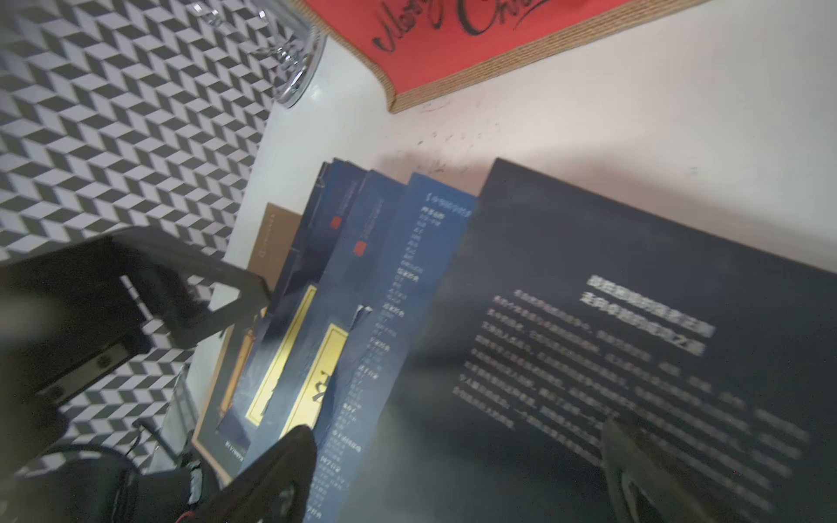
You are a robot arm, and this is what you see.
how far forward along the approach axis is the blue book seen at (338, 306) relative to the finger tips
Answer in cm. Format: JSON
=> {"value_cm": 6.7}
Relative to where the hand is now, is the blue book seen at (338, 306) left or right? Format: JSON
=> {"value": "left"}
